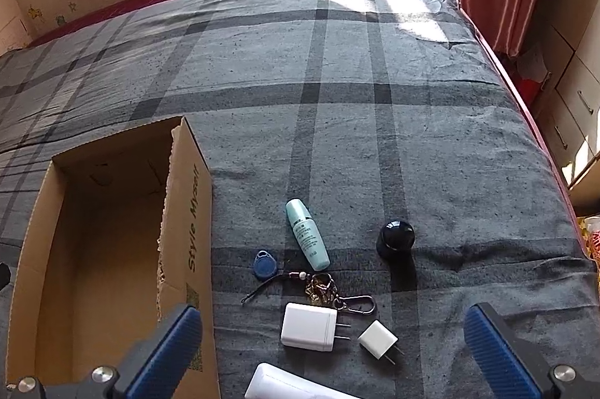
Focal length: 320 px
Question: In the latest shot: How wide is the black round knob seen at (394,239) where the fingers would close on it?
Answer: 37 mm

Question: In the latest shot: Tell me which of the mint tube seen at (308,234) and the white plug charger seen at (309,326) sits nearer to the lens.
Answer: the white plug charger

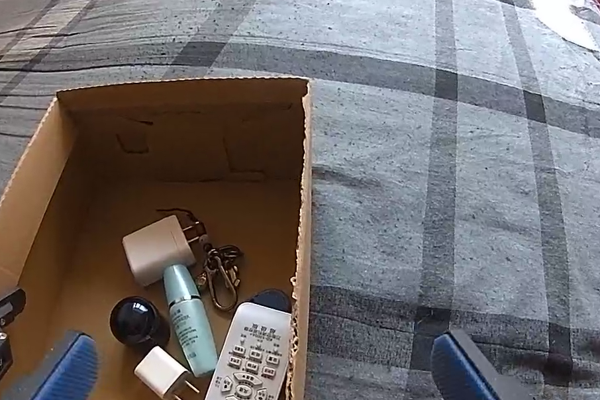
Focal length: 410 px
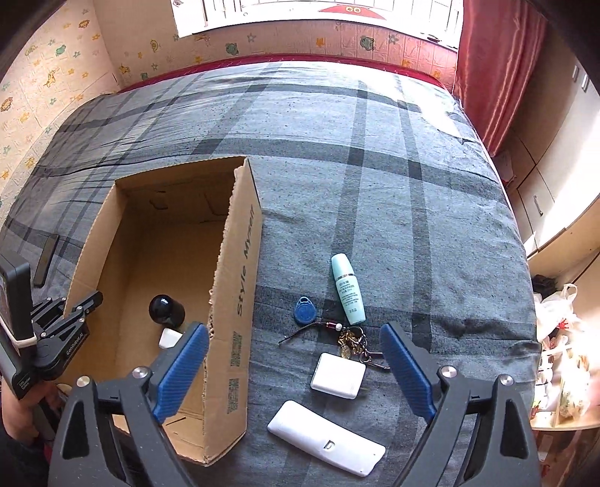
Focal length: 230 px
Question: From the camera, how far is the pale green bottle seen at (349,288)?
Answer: 257 mm

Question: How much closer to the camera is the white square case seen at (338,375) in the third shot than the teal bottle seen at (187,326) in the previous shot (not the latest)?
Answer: 59 mm

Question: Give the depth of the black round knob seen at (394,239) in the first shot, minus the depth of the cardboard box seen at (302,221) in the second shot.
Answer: 107 mm

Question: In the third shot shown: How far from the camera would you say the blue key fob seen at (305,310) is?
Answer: 266 mm

